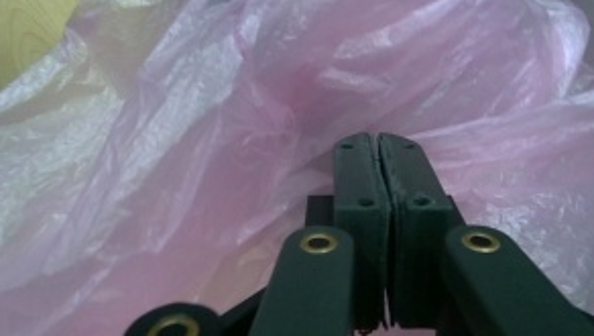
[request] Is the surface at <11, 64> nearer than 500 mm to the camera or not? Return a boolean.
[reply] true
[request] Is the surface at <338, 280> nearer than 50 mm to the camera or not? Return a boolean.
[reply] false
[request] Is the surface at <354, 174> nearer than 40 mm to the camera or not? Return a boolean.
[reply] false
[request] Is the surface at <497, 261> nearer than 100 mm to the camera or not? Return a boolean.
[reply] true
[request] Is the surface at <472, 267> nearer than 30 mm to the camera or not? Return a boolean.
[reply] false
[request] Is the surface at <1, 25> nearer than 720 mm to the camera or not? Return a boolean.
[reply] true
